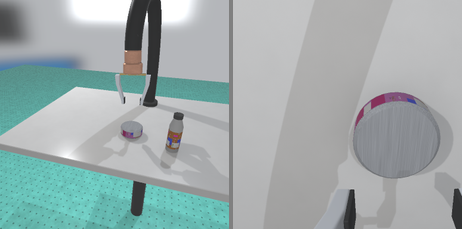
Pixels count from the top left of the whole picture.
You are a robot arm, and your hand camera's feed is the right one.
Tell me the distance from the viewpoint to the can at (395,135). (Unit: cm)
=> 21.4 centimetres
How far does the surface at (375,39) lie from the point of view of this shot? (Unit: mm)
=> 214 millimetres
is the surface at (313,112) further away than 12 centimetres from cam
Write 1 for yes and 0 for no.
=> 1
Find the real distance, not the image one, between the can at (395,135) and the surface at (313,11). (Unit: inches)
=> 5.3 inches
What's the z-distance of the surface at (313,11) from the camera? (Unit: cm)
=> 21.0 centimetres
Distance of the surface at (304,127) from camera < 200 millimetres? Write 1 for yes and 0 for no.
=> 0
